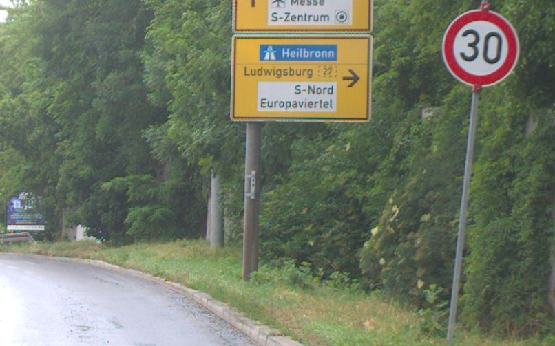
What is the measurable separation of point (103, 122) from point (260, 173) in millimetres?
18317

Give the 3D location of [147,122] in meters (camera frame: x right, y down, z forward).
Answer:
(-3.98, -1.54, 72.38)

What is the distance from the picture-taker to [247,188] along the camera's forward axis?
56.3m

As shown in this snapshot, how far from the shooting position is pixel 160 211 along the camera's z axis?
68034mm

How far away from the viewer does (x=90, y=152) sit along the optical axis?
256 ft

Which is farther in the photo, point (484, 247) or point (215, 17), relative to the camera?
point (215, 17)

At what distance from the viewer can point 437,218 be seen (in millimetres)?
35164

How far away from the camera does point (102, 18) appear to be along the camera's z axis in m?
71.9

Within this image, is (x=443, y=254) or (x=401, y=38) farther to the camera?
(x=401, y=38)

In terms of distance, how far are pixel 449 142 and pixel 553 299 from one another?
15024mm

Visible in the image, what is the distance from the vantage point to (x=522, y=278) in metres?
27.4

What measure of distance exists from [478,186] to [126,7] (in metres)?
36.4

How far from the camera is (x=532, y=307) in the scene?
2699 centimetres

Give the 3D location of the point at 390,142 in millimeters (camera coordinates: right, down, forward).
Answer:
(2130, -564, 44572)

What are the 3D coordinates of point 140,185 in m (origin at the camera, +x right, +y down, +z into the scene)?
(-4.29, 0.38, 74.10)

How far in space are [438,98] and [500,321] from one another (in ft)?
59.2

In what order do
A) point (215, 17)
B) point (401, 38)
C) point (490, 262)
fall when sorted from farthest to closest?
1. point (215, 17)
2. point (401, 38)
3. point (490, 262)

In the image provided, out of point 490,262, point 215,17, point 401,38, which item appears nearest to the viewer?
point 490,262

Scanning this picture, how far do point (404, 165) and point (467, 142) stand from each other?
692cm

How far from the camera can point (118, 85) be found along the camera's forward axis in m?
72.6

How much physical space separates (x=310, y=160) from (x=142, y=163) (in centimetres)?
2609

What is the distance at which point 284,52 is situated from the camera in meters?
38.4
